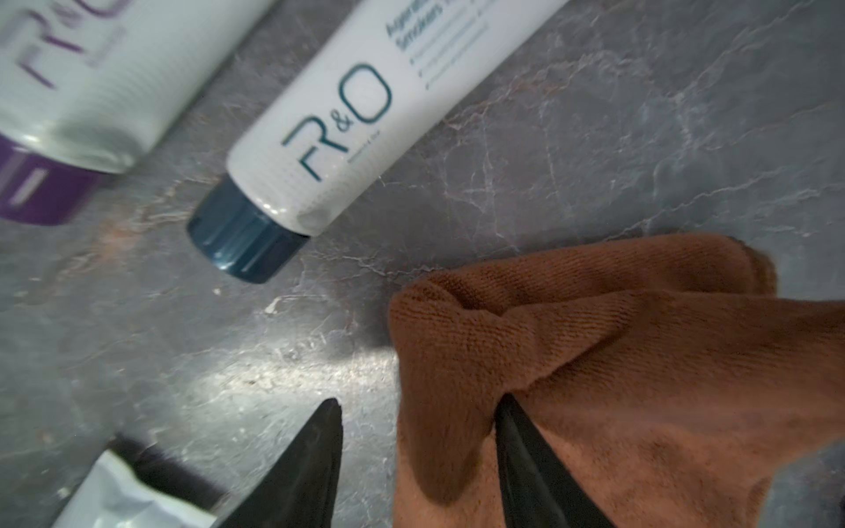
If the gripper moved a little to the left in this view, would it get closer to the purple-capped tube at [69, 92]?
Yes
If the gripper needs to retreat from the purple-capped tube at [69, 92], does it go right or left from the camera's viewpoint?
Right
